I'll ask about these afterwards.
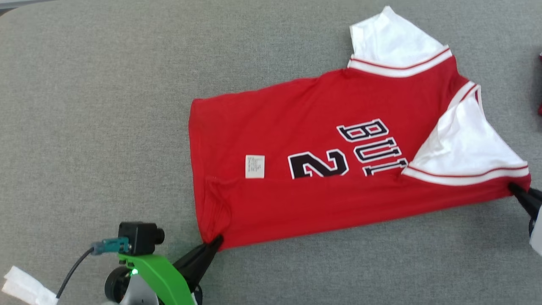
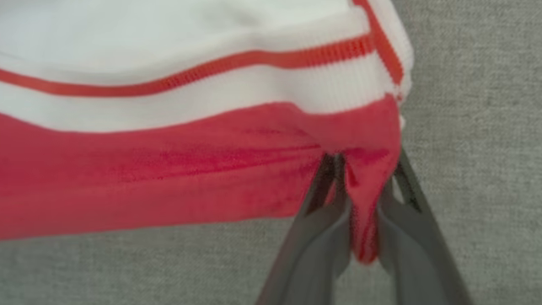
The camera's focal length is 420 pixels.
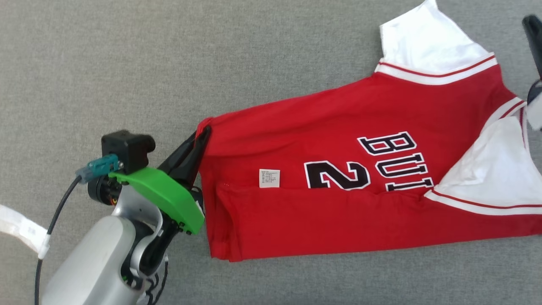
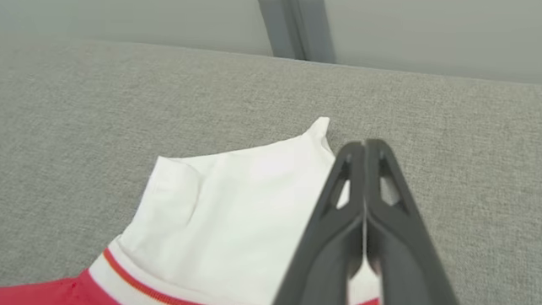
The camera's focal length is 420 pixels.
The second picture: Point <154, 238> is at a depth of 14.1 centimeters.
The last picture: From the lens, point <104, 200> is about 26.8 centimeters away.
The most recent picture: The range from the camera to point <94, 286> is 23.1 centimeters.
